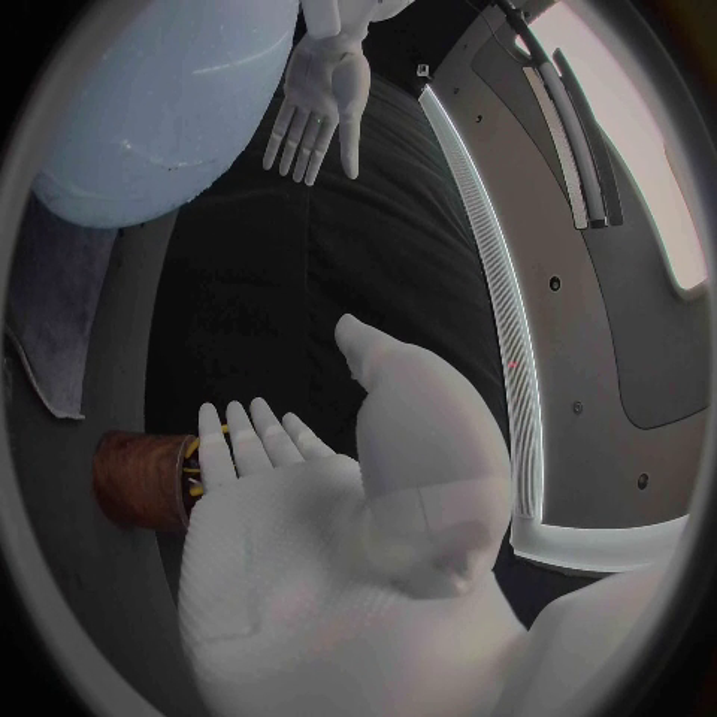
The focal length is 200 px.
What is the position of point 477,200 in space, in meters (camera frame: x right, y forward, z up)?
(1.050, 1.325, 1.070)

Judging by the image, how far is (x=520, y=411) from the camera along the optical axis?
1081 mm

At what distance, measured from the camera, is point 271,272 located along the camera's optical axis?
62.4cm

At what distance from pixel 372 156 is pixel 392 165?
15.1cm

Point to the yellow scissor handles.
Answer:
[194,456]

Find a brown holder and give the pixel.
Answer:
[139, 478]

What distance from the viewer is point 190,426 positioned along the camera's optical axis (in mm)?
445

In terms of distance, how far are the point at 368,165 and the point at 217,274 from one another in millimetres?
946

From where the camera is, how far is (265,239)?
63.0 cm

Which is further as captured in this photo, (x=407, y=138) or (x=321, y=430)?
(x=407, y=138)

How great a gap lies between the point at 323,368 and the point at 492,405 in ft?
3.750

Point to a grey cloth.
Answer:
(60, 306)

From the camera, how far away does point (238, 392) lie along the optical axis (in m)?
0.527

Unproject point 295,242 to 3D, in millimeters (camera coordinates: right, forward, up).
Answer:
(-215, 679, 341)

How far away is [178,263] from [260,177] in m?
0.433

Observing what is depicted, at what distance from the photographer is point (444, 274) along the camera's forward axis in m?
1.083

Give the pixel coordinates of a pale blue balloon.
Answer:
(148, 105)

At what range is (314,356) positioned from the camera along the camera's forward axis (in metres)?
0.652

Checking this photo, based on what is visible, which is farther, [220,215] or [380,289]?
[380,289]

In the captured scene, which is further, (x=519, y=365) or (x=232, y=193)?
(x=519, y=365)

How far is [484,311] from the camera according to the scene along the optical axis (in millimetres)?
1256
